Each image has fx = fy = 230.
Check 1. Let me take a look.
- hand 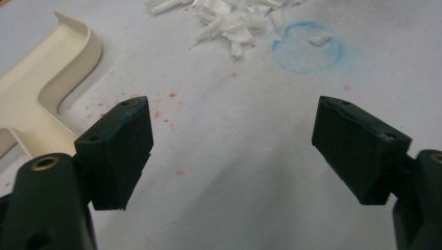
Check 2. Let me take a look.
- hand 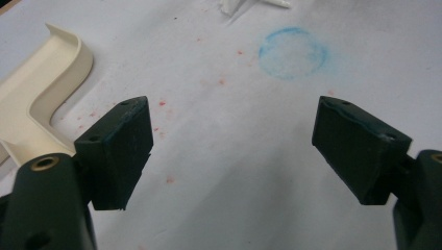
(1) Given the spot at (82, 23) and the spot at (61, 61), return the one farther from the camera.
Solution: The spot at (82, 23)
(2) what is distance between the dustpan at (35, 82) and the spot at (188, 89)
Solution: 158 mm
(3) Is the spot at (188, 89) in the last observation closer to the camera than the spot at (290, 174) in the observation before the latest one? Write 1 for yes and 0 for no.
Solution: 0
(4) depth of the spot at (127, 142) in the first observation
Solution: 81 mm
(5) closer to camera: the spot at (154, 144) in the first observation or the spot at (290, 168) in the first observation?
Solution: The spot at (290, 168) in the first observation
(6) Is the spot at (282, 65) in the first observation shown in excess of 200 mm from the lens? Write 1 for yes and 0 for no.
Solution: 0
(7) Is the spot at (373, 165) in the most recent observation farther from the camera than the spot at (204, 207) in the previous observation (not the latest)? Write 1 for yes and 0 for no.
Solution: 0
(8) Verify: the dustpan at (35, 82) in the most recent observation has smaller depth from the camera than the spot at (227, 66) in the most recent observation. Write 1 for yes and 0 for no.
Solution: 0
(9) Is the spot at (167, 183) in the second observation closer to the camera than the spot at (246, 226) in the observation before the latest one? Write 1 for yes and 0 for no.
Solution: 0
